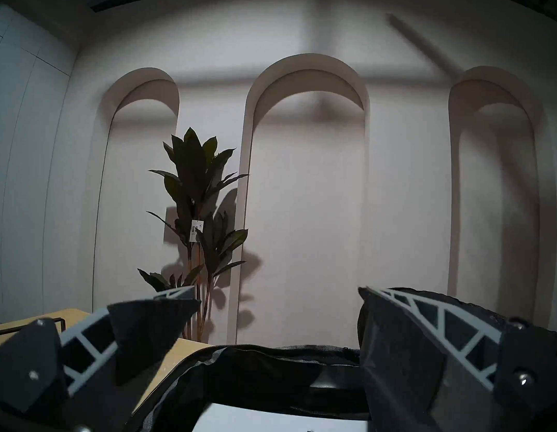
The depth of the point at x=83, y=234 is 6.1 ft.
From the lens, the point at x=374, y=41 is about 5.0 ft away.
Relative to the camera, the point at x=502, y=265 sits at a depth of 4.7 ft.
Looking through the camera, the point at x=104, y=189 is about 6.5 ft away.
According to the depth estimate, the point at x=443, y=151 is 4.6 ft from the camera.
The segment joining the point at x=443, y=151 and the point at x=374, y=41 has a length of 2.8 ft.
